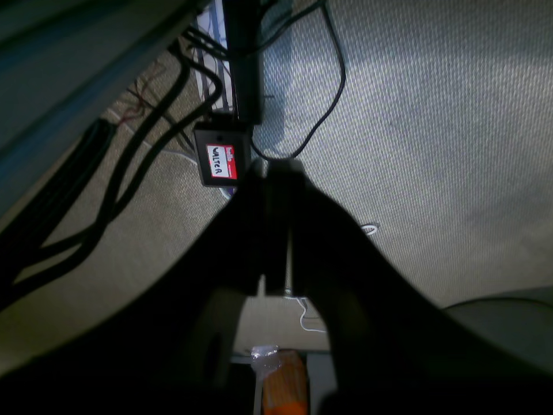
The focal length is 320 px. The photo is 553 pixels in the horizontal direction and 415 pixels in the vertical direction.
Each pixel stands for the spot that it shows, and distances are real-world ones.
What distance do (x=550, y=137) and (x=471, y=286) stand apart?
498 mm

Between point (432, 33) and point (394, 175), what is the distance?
0.269 m

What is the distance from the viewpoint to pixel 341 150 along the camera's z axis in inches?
24.34

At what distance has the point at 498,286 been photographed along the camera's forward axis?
0.907 m

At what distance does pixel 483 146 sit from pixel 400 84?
22.0 cm

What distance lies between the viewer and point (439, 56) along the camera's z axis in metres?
0.488

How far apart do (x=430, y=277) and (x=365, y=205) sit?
357 millimetres

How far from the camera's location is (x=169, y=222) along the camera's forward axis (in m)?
0.790

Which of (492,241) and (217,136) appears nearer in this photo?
(217,136)

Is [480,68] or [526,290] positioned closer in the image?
[480,68]

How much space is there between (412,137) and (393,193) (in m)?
0.141

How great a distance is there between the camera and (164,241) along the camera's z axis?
2.758 feet

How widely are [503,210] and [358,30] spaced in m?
0.533

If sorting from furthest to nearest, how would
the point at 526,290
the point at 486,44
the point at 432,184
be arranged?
the point at 526,290
the point at 432,184
the point at 486,44

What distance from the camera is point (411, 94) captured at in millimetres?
533

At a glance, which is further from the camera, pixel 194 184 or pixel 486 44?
pixel 194 184

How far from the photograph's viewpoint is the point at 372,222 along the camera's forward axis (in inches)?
29.47

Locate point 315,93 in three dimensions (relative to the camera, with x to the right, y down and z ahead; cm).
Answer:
(6.8, -19.6, 54.2)

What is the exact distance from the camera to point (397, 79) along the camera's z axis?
1.695ft

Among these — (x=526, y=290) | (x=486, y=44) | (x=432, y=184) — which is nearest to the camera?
(x=486, y=44)

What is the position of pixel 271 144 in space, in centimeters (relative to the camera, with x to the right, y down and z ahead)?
(-1.0, -12.3, 61.8)

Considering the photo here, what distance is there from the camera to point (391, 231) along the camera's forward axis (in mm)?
768

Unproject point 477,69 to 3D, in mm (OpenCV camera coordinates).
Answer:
(324, -222, 499)
